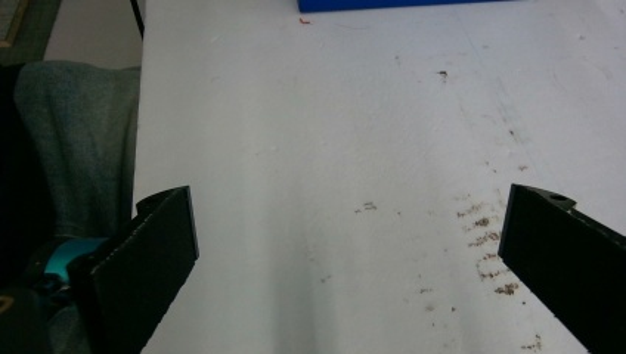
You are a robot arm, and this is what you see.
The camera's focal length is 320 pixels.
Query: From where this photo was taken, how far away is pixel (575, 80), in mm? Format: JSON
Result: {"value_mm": 284}
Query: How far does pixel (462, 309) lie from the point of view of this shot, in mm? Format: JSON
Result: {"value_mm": 202}
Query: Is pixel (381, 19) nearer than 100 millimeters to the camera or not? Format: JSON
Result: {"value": false}
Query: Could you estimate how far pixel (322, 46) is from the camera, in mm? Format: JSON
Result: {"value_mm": 289}
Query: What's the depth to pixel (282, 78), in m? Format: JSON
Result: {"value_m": 0.272}
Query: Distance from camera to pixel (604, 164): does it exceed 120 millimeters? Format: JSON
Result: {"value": true}
